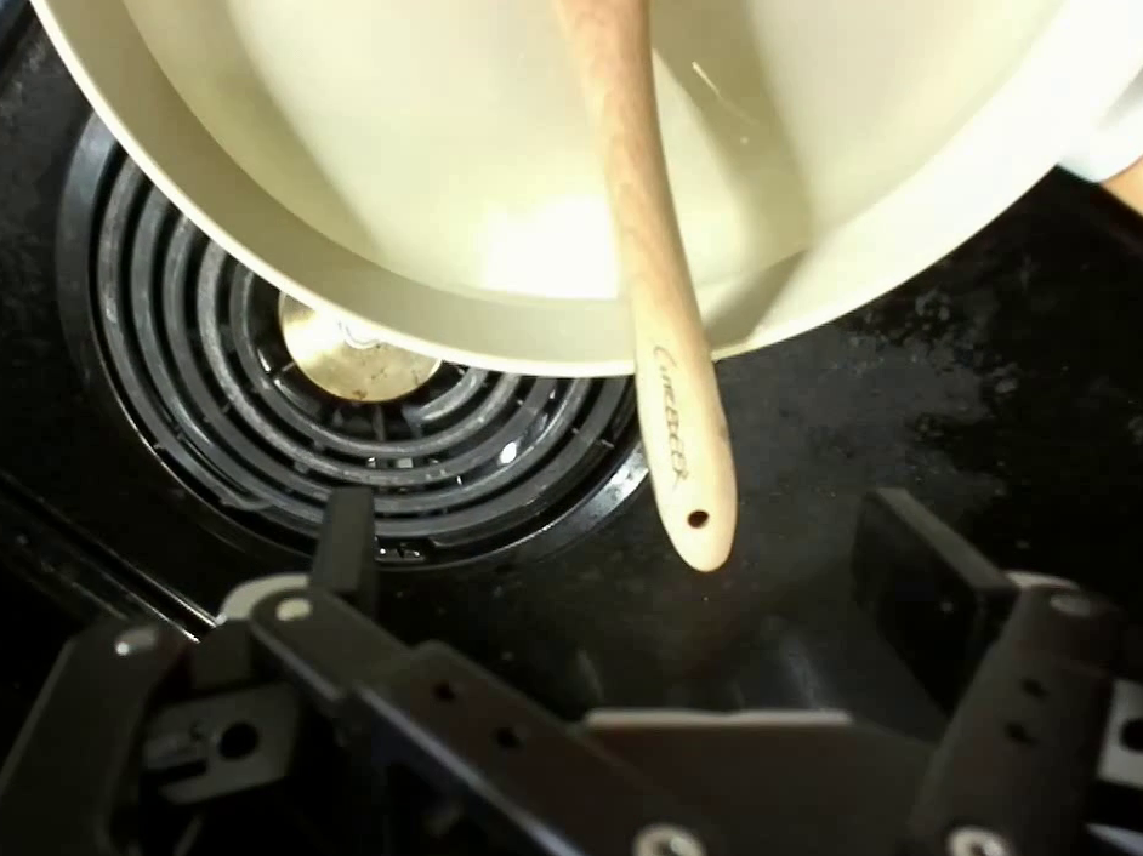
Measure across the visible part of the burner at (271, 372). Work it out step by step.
Actual size ≈ 21.9 cm
Edge pixels: (60, 269), (590, 529)
Size in pixels = sqrt((590 - 60)^2 + (529 - 269)^2) = 590 px
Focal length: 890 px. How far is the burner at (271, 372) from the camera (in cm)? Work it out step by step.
Distance from the camera = focal length * actual size / size in pixels = 890 * 21.9 / 590 = 33.0 cm
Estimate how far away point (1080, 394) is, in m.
0.31
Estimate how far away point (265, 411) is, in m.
0.33
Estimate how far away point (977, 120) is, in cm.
23.3
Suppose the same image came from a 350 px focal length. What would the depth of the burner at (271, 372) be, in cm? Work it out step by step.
Distance from the camera = focal length * actual size / size in pixels = 350 * 21.9 / 590 = 13.0 cm
